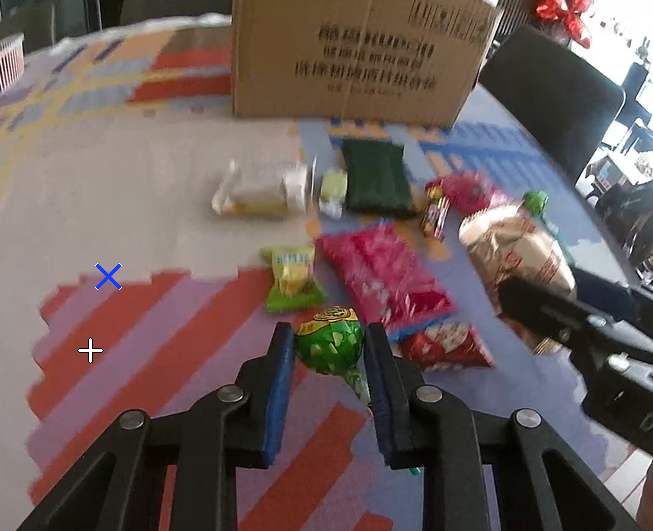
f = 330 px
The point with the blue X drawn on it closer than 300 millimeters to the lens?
yes
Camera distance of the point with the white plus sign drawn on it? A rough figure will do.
141 millimeters
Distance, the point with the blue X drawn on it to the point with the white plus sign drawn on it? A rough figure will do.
48 millimeters
